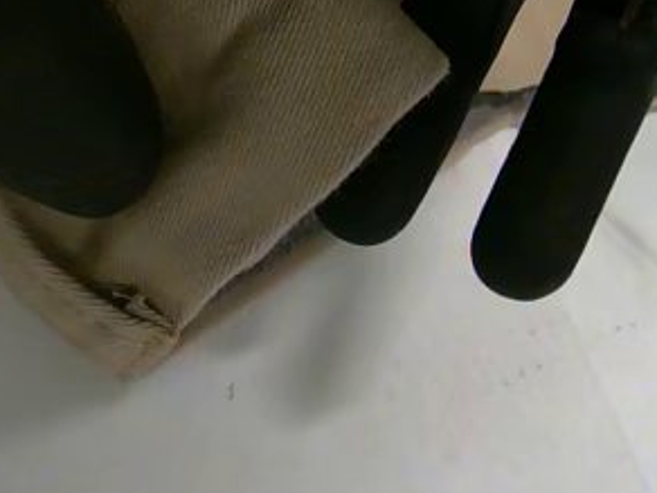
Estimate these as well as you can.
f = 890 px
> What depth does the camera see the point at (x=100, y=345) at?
approximately 141 mm
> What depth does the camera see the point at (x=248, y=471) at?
approximately 154 mm
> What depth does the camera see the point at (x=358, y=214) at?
approximately 136 mm
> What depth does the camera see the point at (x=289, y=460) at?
approximately 160 mm
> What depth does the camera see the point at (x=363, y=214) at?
approximately 136 mm
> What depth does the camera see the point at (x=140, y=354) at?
approximately 142 mm
